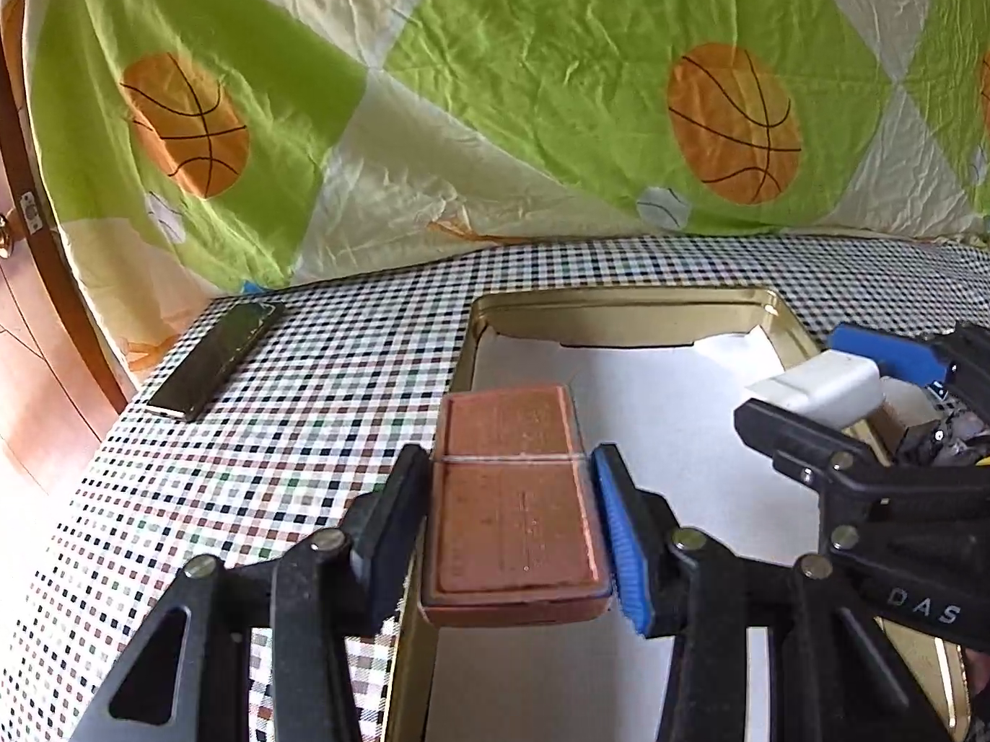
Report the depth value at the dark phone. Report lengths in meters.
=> From where the picture was taken, the dark phone is about 0.324 m away.
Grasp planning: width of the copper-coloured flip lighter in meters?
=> The copper-coloured flip lighter measures 0.040 m across.
